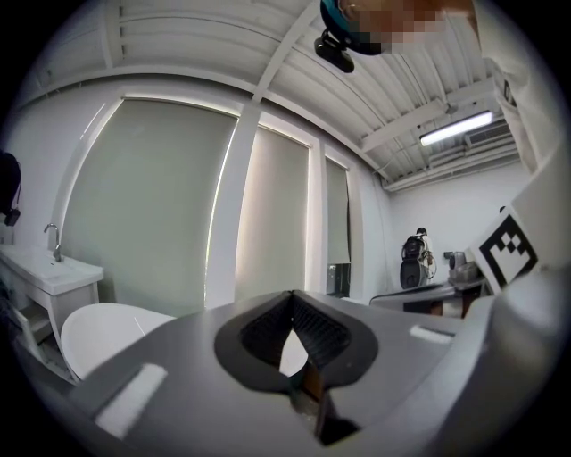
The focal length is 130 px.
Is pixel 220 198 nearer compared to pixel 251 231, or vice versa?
pixel 220 198

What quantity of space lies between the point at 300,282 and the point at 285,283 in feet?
0.567

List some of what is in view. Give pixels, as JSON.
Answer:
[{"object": "blinds", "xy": [151, 206]}]

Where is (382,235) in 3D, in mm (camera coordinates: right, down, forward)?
(1653, 166, 2106)

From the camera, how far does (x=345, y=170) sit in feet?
6.887

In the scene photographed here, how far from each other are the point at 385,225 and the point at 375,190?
69.7 cm

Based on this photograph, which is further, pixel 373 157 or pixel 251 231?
pixel 373 157

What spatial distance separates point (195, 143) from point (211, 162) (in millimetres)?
262

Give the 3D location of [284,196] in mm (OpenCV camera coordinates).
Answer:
(-50, -306, 1393)

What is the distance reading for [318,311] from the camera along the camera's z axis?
0.254 ft

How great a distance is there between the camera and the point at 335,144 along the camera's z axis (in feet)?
5.827

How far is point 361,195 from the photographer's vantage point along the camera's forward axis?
190.6 centimetres

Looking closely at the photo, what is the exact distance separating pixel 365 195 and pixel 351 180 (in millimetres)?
319

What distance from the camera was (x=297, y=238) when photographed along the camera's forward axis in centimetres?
140.8

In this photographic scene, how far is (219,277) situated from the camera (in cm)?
84.6

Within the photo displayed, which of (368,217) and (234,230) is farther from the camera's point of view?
(368,217)

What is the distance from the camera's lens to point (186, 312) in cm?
78.5

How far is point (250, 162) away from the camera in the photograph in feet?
4.077
